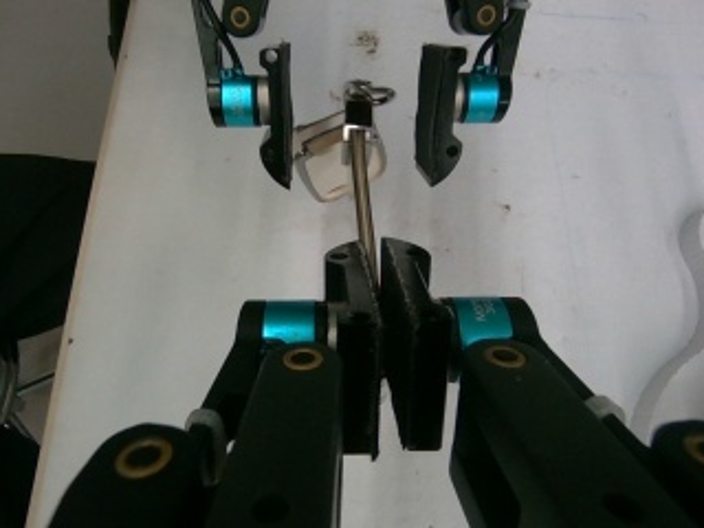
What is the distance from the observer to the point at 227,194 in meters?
0.293

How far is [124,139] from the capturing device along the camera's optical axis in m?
0.296

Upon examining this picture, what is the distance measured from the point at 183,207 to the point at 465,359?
0.820ft

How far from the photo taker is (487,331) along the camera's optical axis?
0.082 meters

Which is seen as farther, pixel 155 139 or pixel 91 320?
pixel 155 139

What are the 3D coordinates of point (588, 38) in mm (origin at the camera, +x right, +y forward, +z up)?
(181, 375, 173)

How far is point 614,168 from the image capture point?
33.7 cm

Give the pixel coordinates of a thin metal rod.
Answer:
[361,183]

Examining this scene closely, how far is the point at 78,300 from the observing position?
26.0 centimetres

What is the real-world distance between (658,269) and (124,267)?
0.330 metres

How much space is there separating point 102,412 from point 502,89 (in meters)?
0.240

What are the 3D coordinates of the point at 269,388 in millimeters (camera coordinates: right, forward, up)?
(-11, 63, -17)

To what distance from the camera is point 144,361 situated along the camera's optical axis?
0.254 m

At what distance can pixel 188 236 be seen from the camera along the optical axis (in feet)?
0.921

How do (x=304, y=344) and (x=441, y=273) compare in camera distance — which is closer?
(x=304, y=344)

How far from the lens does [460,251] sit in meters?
0.301

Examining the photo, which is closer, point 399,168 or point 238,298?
point 238,298

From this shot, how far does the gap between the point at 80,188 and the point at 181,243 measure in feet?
0.603
